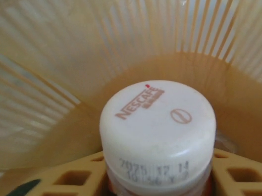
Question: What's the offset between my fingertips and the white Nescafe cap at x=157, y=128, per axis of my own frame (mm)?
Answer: 0 mm left, 36 mm up, 24 mm back

